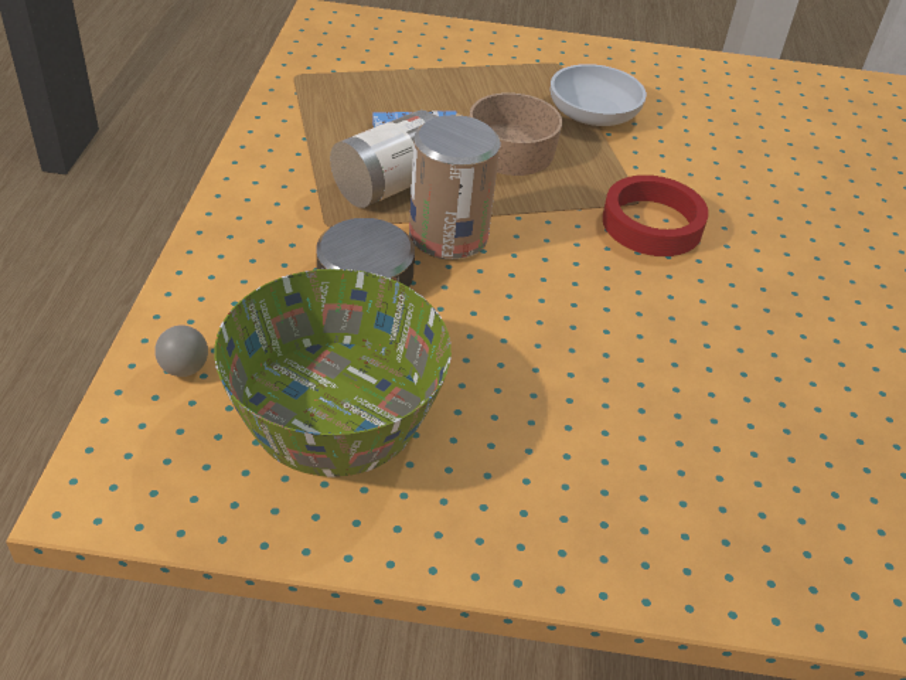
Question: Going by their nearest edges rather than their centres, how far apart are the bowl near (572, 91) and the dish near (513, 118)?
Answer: 0.031 metres

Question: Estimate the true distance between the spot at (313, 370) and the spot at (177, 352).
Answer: 0.104 metres

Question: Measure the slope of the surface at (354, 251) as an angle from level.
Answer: 0°

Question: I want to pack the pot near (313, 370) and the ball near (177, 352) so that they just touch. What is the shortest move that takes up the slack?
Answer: 0.033 metres

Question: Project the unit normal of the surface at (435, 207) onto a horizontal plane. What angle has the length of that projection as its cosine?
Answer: 0°

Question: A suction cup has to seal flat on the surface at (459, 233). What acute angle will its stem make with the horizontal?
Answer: 0°

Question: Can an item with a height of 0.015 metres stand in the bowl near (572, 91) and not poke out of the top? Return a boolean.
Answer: true

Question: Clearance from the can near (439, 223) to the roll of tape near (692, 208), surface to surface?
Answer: 0.116 metres

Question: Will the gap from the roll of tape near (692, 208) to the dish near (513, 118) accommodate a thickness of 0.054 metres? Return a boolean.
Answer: true

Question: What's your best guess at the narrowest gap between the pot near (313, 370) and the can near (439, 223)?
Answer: 0.115 metres

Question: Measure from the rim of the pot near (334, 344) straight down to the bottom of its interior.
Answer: 0.063 metres

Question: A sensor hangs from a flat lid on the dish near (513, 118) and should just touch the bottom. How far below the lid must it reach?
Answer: 0.034 metres

